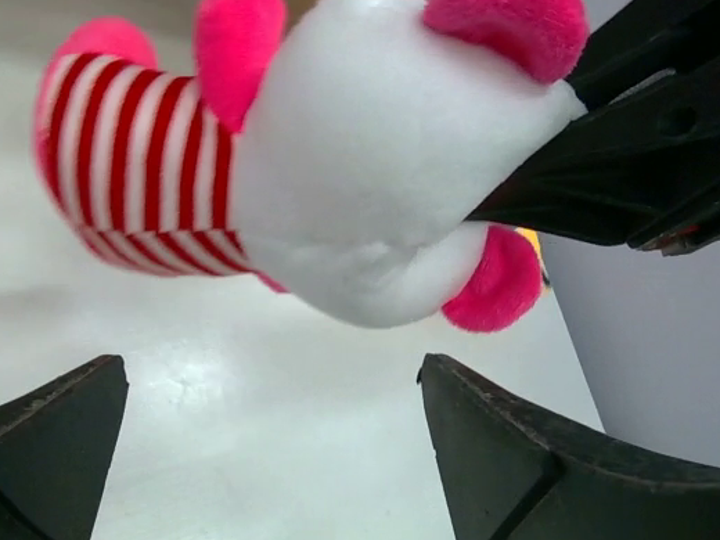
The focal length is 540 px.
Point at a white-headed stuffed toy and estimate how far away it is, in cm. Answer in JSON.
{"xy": [323, 159], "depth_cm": 14.7}
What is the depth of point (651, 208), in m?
0.171
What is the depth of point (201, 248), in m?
0.191
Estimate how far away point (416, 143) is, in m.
0.137
